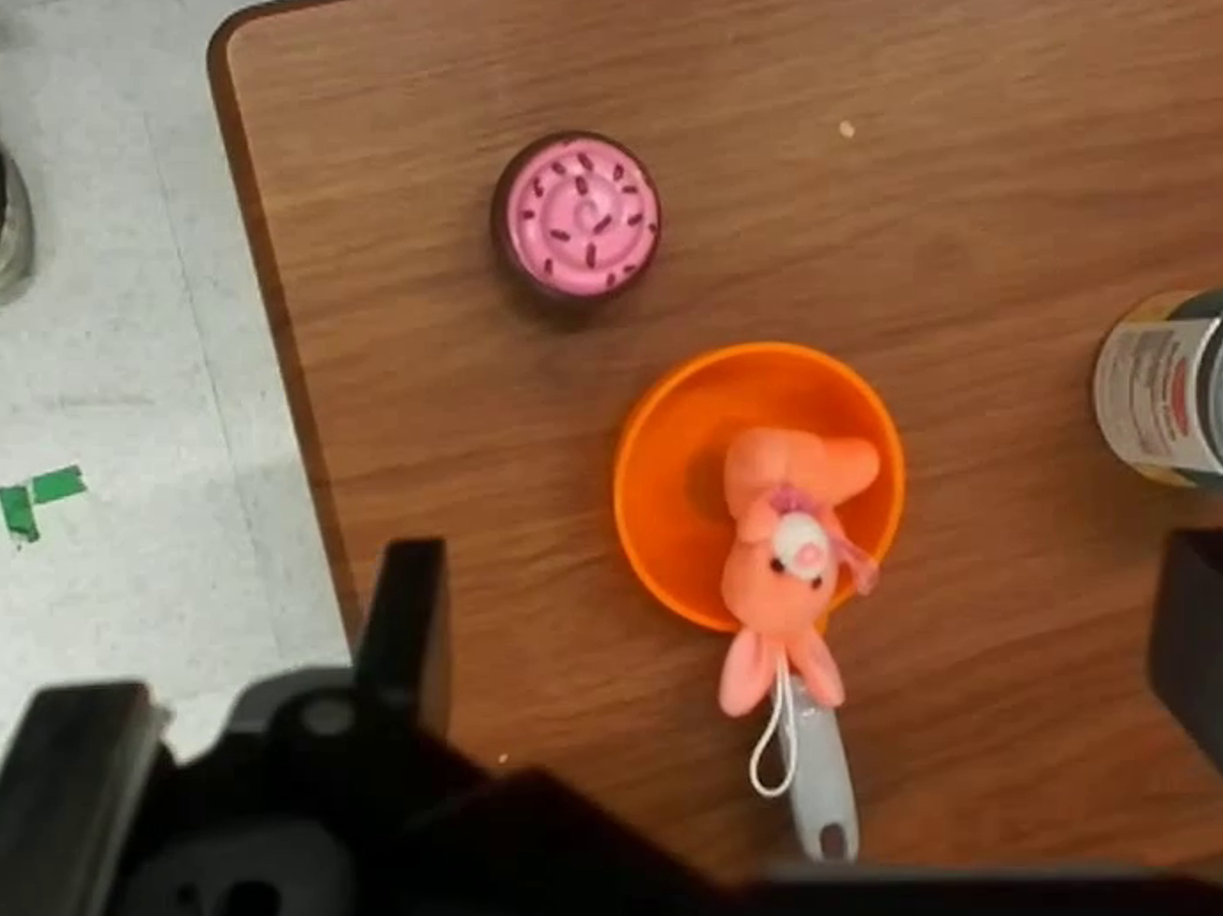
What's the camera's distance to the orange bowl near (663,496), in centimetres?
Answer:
41.1 centimetres
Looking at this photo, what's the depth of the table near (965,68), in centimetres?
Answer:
42.1 centimetres
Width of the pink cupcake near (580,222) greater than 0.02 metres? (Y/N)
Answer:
Y
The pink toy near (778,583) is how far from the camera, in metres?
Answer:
0.378 metres
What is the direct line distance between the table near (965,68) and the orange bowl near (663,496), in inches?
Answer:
6.7 inches
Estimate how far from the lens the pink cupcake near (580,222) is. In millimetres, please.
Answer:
361 millimetres
